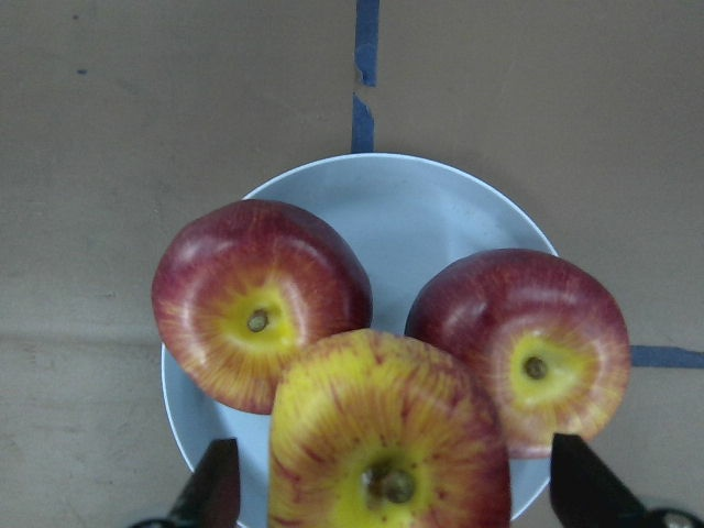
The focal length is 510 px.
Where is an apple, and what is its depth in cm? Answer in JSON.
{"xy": [257, 279], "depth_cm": 16.8}
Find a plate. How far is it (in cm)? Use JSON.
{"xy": [411, 215], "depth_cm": 23.1}
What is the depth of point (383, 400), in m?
0.12
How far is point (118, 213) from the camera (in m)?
0.24
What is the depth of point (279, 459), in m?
0.12
